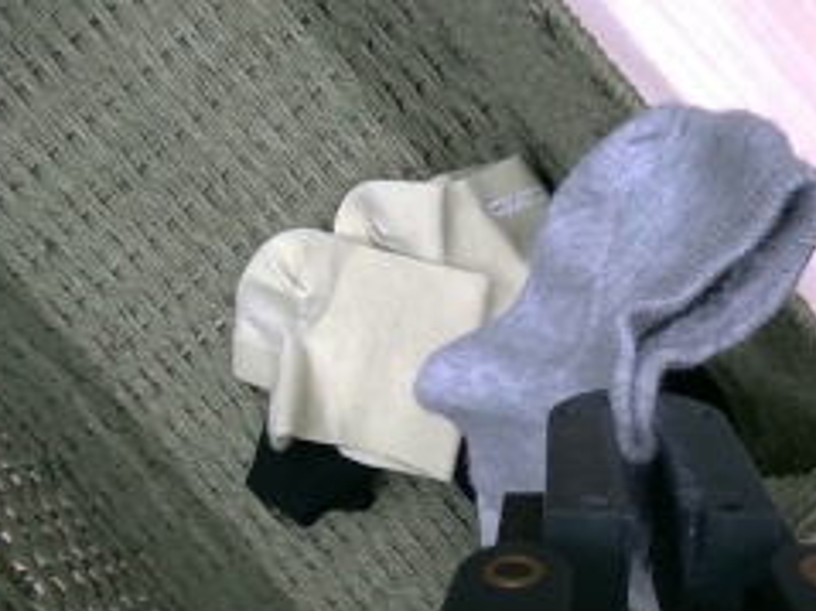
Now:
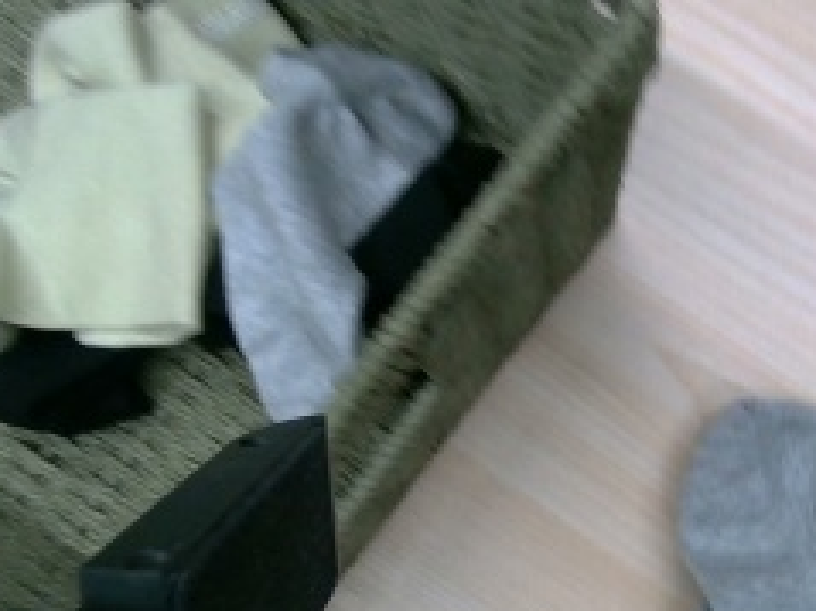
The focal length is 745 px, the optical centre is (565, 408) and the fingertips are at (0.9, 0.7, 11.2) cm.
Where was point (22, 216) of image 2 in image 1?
[322, 348]
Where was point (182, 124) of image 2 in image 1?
[472, 309]
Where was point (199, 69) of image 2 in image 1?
[485, 248]
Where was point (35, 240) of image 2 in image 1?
[329, 371]
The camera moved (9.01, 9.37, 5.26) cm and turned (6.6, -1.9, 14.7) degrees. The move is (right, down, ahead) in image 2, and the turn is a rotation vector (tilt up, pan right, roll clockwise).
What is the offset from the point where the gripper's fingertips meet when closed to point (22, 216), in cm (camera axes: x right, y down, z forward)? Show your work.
In image 1: (322, 348)
Lens distortion: small
Corrected for the turn = (322, 348) rotated by (-6.6, 1.9, -14.7) degrees = (352, 493)
Parallax in x = 352 − 22 = 330 px
Pixels from centre = 352 − 565 = -213 px
Depth = (focal length × move right − pixels from centre × move ahead) / parallax = (745 × 9.01 − (-213) × 5.26) / 330 = (6712.45 − (-1120.38)) / 330 = 7832.83 / 330 = 23.7 cm
Right of the camera ≈ -17.5 cm
Down from the camera ≈ -6.2 cm
Offset = (right, down, depth) − fingertips = (-17.5, -6.2, 23.7) − (0.9, 0.7, 11.2) = (-18.4, -6.9, 12.5) cm
Between the fingers? no
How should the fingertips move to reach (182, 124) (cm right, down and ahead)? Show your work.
In image 1: (472, 309)
Lens distortion: small
Corrected for the turn = (472, 309) rotated by (-6.6, 1.9, -14.7) degrees = (486, 418)
Parallax in x = 486 − 182 = 304 px
Pixels from centre = 486 − 565 = -79 px
Depth = (focal length × move right − pixels from centre × move ahead) / parallax = (745 × 9.01 − (-79) × 5.26) / 304 = (6712.45 − (-415.54)) / 304 = 7127.99 / 304 = 23.4 cm
Right of the camera ≈ -12.1 cm
Down from the camera ≈ -9.1 cm
Offset = (right, down, depth) − fingertips = (-12.1, -9.1, 23.4) − (0.9, 0.7, 11.2) = (-13.0, -9.8, 12.2) cm
Between the fingers? no
